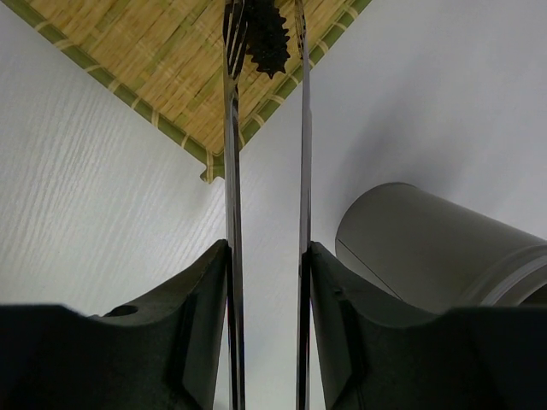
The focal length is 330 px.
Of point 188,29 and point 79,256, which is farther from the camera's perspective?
point 79,256

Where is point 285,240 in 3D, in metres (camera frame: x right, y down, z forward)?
(0.009, 0.027, 0.283)

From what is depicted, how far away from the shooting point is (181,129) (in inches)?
8.73

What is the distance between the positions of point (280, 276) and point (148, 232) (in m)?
0.117

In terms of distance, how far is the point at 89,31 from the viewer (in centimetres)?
19.8

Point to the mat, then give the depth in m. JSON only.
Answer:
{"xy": [128, 51], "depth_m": 0.207}

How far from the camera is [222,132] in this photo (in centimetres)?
22.8

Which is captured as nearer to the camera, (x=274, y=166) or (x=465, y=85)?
(x=274, y=166)

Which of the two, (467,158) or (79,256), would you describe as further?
(467,158)

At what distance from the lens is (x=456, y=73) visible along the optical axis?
0.909 ft

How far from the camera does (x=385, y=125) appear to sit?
10.80 inches

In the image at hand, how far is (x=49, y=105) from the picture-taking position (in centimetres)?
20.8

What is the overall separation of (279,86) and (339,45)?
57mm

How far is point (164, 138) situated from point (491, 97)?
281 millimetres

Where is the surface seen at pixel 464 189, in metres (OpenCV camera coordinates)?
(0.182, -0.018, 0.317)

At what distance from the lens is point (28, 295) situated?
0.791ft

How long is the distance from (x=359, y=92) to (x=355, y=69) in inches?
0.68

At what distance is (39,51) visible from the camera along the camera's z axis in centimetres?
19.8
